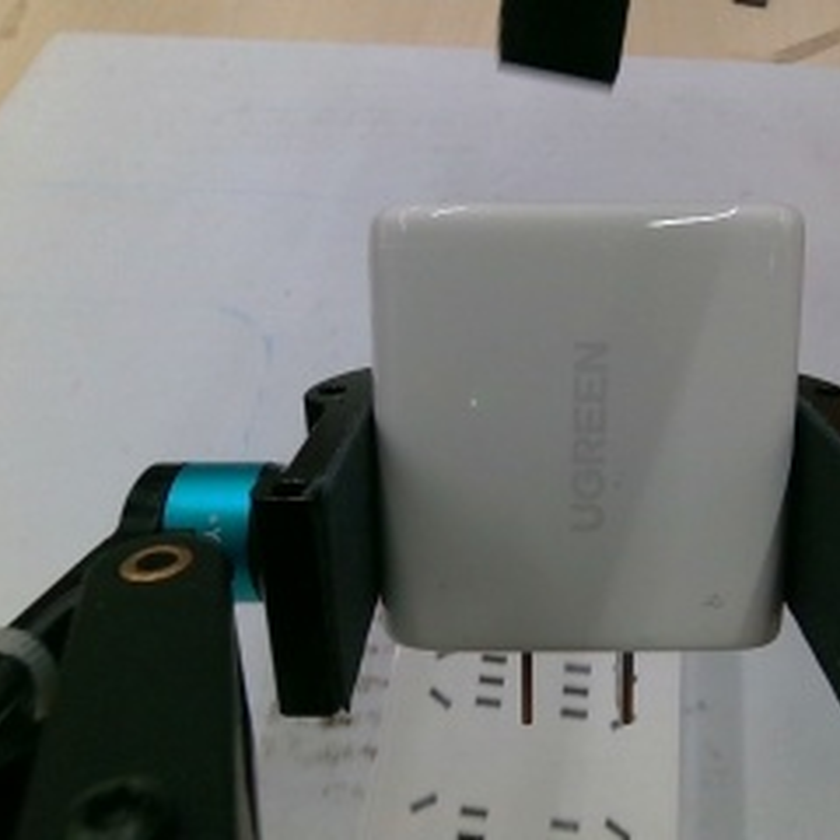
Question: Depth check: which is nearer the camera, the white charger block or the power strip at (568,778)?
Answer: the white charger block

Question: How far should the jaws open to grab the white charger block (mm)?
Answer: about 48 millimeters

